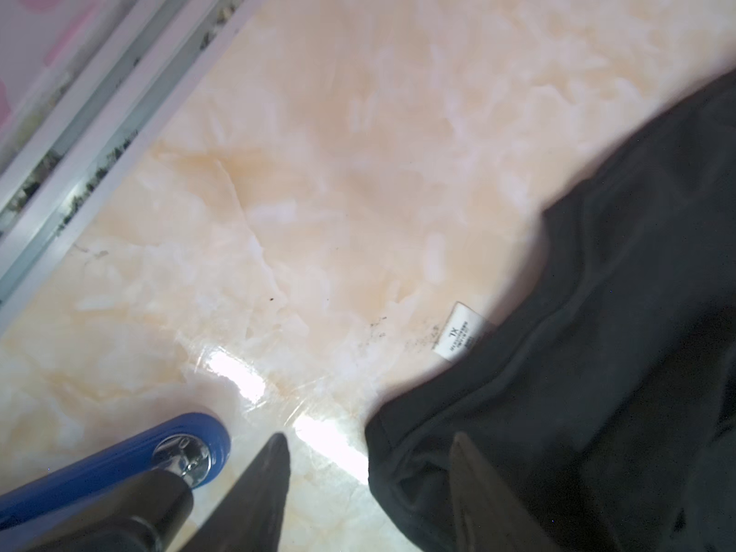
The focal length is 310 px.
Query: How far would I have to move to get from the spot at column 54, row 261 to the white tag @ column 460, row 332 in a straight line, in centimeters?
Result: 21.0cm
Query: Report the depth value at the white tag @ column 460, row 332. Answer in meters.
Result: 0.178m
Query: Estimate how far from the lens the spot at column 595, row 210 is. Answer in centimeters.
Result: 17.7cm
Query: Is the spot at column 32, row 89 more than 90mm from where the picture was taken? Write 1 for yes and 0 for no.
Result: 1
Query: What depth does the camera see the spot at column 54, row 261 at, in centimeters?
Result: 14.9cm
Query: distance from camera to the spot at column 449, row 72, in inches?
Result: 6.3in
